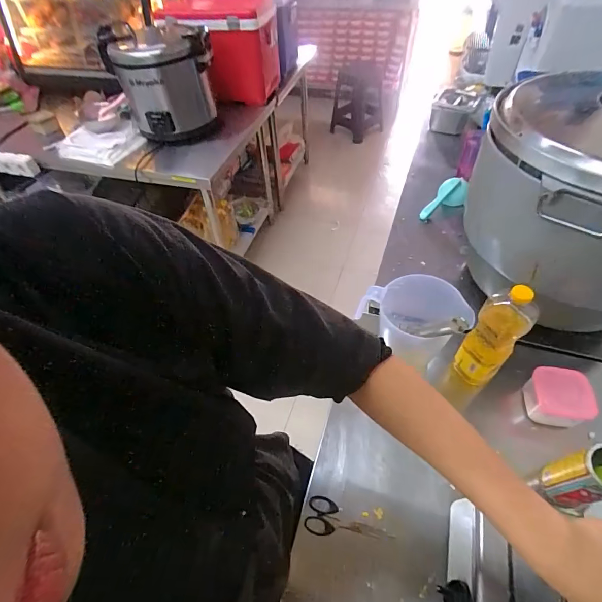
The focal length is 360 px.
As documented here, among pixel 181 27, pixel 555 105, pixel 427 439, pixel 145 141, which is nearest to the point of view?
pixel 427 439

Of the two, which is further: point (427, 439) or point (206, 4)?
point (206, 4)

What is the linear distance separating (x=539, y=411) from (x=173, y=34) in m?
1.747

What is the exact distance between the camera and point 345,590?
561 millimetres

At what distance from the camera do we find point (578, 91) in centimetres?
82.1

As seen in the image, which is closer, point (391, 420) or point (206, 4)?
point (391, 420)

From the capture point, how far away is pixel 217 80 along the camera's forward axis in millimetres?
1699

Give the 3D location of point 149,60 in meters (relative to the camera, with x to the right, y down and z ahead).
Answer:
(-0.550, -0.875, 1.323)

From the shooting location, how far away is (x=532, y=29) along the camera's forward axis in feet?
4.624

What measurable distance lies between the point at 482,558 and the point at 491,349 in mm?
331

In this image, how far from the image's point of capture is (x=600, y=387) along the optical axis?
0.916 metres

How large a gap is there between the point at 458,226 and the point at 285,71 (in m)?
1.699

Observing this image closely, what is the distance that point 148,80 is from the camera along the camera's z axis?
1367 mm

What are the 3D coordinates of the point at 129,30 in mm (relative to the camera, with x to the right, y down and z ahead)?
(-689, -1089, 1460)

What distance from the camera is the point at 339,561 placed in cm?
58.7

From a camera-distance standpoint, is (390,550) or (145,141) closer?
(390,550)

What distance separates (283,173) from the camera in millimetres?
2471

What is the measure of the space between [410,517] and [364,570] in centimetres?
11.4

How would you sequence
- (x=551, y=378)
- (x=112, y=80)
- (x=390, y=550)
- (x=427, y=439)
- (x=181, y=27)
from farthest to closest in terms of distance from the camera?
(x=112, y=80)
(x=181, y=27)
(x=551, y=378)
(x=390, y=550)
(x=427, y=439)

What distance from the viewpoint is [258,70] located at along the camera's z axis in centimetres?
170.6

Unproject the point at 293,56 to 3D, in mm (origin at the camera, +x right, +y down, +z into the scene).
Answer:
(-46, -1419, 2108)

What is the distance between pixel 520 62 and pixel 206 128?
137.2 cm

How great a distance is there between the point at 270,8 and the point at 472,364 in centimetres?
182.4
